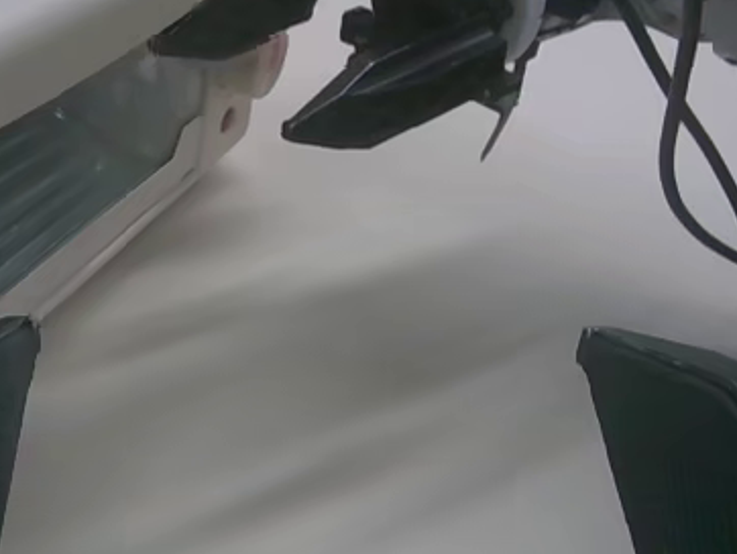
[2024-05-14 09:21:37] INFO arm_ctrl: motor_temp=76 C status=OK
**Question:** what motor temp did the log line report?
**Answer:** 76 C

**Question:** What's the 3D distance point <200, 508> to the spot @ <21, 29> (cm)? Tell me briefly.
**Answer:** distance from point <200, 508> to the spot @ <21, 29> is roughly 16.3 centimeters

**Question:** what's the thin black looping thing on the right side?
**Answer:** a black cable

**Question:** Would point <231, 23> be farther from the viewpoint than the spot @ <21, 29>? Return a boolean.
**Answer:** True

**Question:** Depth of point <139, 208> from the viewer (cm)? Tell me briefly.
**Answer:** Point <139, 208> lies at roughly 33.2 centimeters from the camera.

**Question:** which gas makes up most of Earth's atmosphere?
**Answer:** nitrogen

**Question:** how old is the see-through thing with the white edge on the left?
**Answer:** Can't tell its age from a photo.

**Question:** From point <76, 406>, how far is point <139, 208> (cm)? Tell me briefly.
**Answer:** distance from point <76, 406> to point <139, 208> is roughly 9.2 centimeters

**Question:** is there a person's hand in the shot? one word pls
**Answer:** No

